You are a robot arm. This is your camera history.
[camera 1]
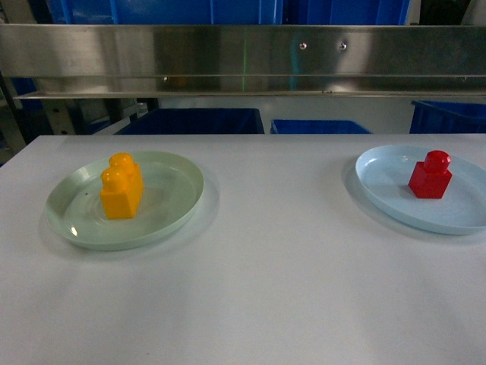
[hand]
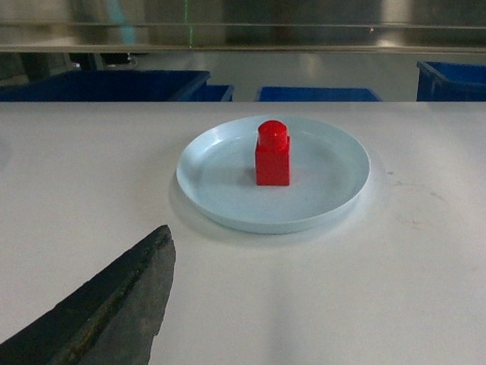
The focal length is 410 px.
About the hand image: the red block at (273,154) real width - 1.2 inches.
